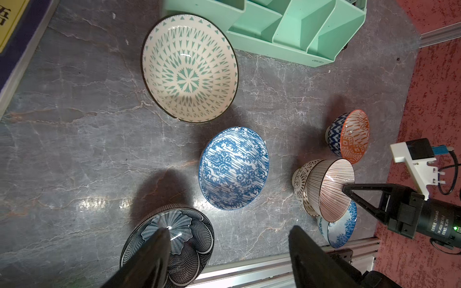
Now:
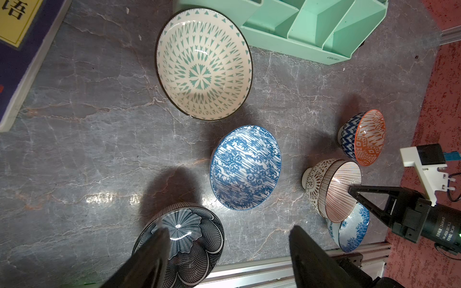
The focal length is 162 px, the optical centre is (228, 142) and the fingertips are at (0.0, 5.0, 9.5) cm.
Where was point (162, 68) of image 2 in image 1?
[149, 72]
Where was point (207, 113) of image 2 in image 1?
[195, 115]
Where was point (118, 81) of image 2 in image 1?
[105, 85]
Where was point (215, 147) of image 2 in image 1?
[204, 148]
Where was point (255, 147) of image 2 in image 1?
[244, 148]
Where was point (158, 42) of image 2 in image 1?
[143, 47]
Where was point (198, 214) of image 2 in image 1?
[188, 215]
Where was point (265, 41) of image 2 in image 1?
[252, 45]
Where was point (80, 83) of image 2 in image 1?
[66, 87]
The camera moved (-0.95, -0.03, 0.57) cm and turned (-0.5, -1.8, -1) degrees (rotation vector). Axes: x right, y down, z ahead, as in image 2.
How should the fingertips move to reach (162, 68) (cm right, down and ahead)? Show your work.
In image 1: (149, 72)
Lens distortion: small
With the camera's turn undone = (149, 72) rotated by (0.5, 1.8, 1) degrees = (156, 70)
Disparity in x = 156 - 162 = -6 px, too small to triangulate
Estimated depth ~ 17.5 cm
Right of the camera ~ -7.1 cm
Down from the camera ~ -7.5 cm
Offset = (right, down, depth) - fingertips = (-7.1, -7.5, 17.5) - (0.0, 5.0, 9.5) = (-7.1, -12.5, 8.0) cm
Between the fingers? no
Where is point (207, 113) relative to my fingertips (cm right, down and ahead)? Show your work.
In image 1: (195, 115)
Lens distortion: small
With the camera's turn undone = (195, 115) rotated by (0.5, 1.8, 1) degrees = (201, 113)
Disparity in x = 201 - 207 = -6 px, too small to triangulate
Estimated depth ~ 21.2 cm
Right of the camera ~ -2.8 cm
Down from the camera ~ -3.6 cm
Offset = (right, down, depth) - fingertips = (-2.8, -3.6, 21.2) - (0.0, 5.0, 9.5) = (-2.8, -8.6, 11.7) cm
Between the fingers? no
